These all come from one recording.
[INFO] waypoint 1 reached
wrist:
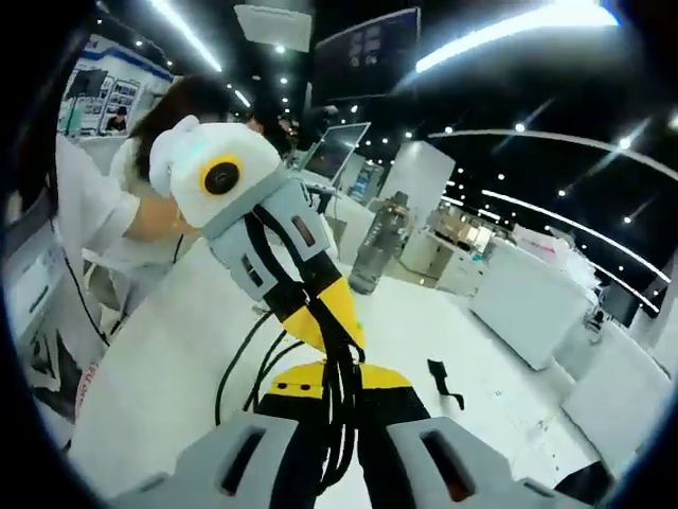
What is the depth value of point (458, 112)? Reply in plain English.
In this image, the depth of point (458, 112) is roughly 2.94 metres.

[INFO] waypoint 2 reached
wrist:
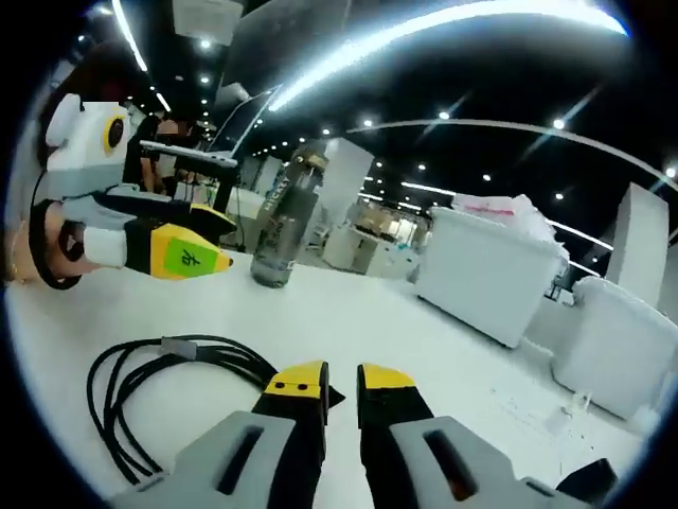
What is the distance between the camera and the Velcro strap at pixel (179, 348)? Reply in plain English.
In this image, the depth of the Velcro strap at pixel (179, 348) is roughly 0.13 metres.

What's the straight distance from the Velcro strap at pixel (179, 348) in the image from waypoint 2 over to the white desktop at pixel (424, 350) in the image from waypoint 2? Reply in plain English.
The white desktop at pixel (424, 350) in the image from waypoint 2 lies at a distance from the Velcro strap at pixel (179, 348) in the image from waypoint 2 of about 0.33 metres.

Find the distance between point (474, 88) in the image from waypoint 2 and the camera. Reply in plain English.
The picture puts point (474, 88) in the image from waypoint 2 at a depth of 1.85 metres.

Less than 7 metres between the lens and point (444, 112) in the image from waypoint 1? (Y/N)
Y.

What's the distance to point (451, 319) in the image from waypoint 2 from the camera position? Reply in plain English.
Point (451, 319) in the image from waypoint 2 sits 0.54 metres from the camera.

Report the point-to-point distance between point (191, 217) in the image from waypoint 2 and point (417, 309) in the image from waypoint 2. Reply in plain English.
The segment joining point (191, 217) in the image from waypoint 2 and point (417, 309) in the image from waypoint 2 has a length of 0.52 metres.

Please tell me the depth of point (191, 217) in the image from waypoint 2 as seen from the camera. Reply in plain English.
The scene depth at point (191, 217) in the image from waypoint 2 is 0.15 metres.

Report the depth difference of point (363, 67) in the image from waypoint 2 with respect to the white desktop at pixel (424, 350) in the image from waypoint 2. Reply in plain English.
From the camera, point (363, 67) in the image from waypoint 2 is more distant than the white desktop at pixel (424, 350) in the image from waypoint 2 by 2.02 metres.

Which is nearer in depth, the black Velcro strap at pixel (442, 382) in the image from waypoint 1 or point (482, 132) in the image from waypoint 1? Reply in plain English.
Comparing how far the black Velcro strap at pixel (442, 382) in the image from waypoint 1 and point (482, 132) in the image from waypoint 1 are from the camera, the nearer is the black Velcro strap at pixel (442, 382) in the image from waypoint 1.

